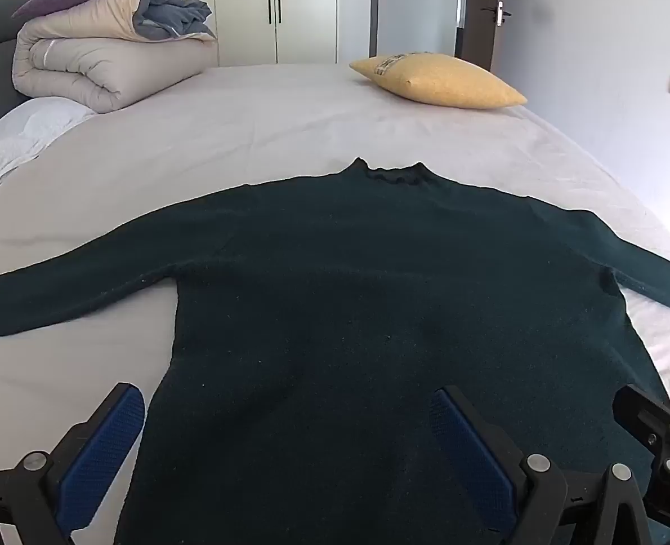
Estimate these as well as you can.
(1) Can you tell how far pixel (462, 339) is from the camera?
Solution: About 30.3 cm
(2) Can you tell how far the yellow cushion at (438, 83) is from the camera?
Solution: About 86.3 cm
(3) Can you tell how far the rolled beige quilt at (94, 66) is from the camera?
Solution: About 83.3 cm
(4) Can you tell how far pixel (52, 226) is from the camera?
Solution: About 42.1 cm
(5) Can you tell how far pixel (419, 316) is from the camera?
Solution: About 31.9 cm
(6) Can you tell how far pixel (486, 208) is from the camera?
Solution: About 47.9 cm
